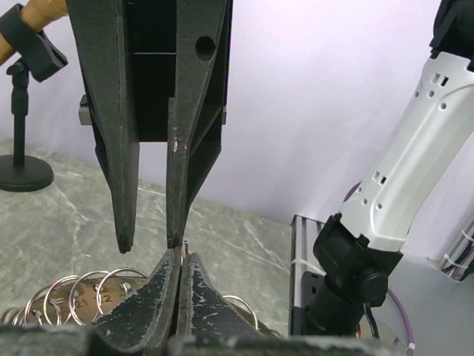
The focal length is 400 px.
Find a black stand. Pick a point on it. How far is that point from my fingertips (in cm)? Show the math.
Where the fingertips would meet: at (184, 260), depth ~ 14.9 cm
Black stand: at (18, 172), depth ~ 65.3 cm
Ahead = object depth - fingertip depth = 65.3 - 14.9 = 50.4 cm
Right of the fingertips ~ -29.4 cm
Down from the fingertips ~ -8.3 cm
Straight-line distance = sqrt(ahead**2 + right**2 + down**2) = sqrt(50.4**2 + (-29.4)**2 + (-8.3)**2) = 58.9 cm
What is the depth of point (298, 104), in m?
0.69
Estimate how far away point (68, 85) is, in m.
0.76
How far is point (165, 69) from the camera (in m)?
0.19
